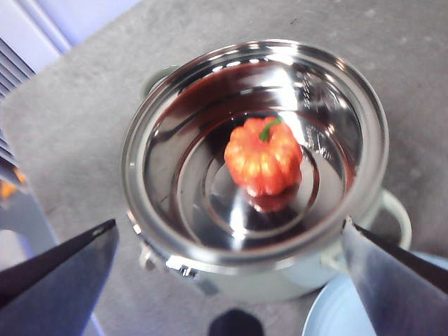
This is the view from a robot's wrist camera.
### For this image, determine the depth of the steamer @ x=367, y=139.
Approx. 10.2 inches.

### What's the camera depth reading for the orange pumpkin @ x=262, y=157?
Approx. 12.1 inches.

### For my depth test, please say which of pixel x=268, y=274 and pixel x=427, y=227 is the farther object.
Pixel x=427, y=227.

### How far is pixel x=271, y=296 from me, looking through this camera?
Approx. 11.6 inches.

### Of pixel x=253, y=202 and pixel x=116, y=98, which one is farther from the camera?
Pixel x=116, y=98.

